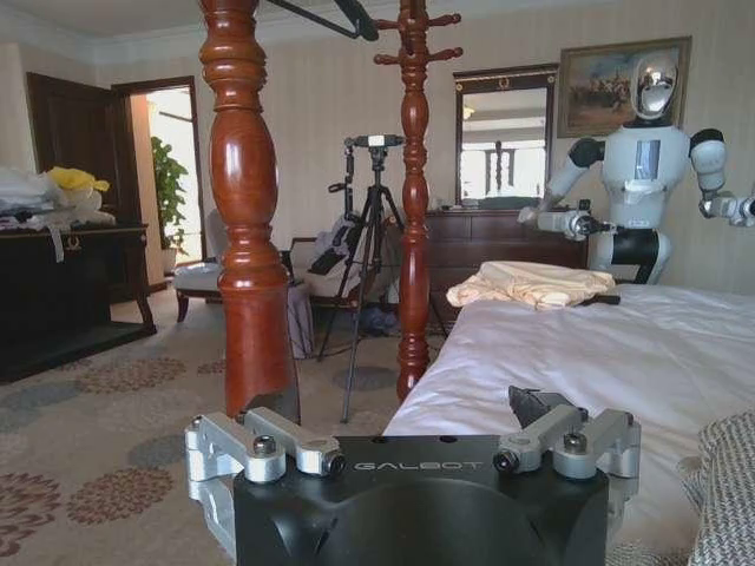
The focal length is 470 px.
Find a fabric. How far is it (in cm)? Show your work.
Position in the image: (540, 285)
Edge pixels: (462, 283), (609, 289)
Apparent span = √((609 - 462)² + (289 - 283)²) = 147 px
Real span ≈ 44.9 cm
Depth = focal length × real span / apparent span = 470 × 44.9 / 147 = 143.6 cm
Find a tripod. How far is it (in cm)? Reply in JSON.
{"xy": [373, 215], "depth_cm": 226.7}
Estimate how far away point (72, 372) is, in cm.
261.8
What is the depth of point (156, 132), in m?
4.62
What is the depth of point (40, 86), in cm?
378.6
